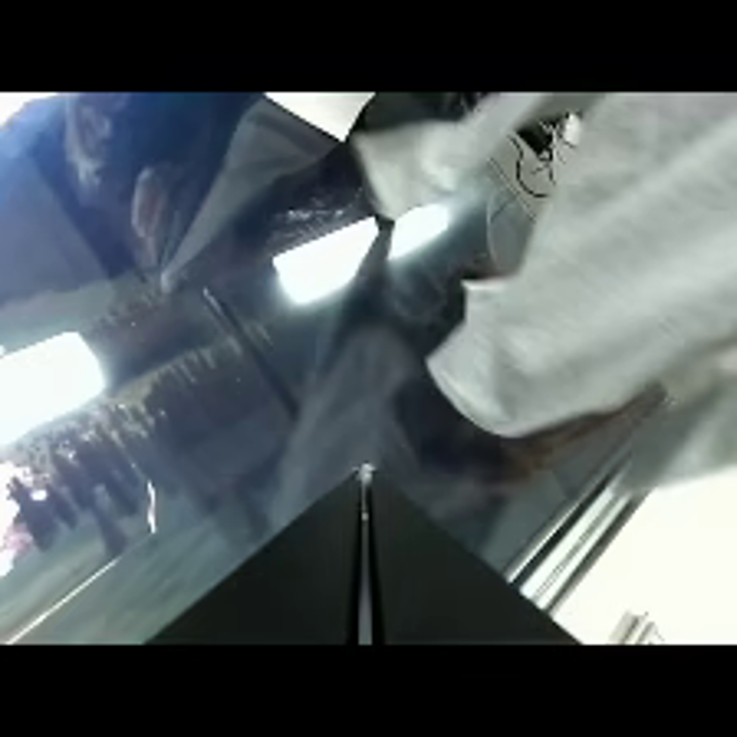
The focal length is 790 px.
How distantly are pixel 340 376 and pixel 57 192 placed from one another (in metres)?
0.320

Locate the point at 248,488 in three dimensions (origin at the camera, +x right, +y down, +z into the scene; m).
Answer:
(-0.085, 0.095, 0.696)

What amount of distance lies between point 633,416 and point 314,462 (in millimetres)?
500

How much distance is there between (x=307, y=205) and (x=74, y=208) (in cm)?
26.7

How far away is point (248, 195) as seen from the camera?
84.8 cm

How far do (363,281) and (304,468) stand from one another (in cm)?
25.1

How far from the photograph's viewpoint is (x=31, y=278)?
26.54 inches

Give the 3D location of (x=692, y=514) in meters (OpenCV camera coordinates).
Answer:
(0.442, 0.170, 1.003)

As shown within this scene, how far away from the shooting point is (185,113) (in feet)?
2.769

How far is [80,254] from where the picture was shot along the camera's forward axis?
709mm

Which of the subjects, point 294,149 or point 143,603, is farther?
point 294,149

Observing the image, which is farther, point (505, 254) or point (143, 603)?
point (505, 254)

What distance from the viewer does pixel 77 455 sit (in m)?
0.629

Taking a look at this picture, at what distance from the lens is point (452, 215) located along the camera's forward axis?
3.362ft

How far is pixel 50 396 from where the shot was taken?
2.094ft

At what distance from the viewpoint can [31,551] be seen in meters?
0.573

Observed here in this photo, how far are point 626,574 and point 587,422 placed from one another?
188mm

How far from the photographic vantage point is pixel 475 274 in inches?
39.17

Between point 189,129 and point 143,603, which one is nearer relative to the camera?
point 143,603

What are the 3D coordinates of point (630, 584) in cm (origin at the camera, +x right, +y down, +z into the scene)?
(32.2, 22.9, 89.0)

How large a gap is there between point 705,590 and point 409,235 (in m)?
0.559
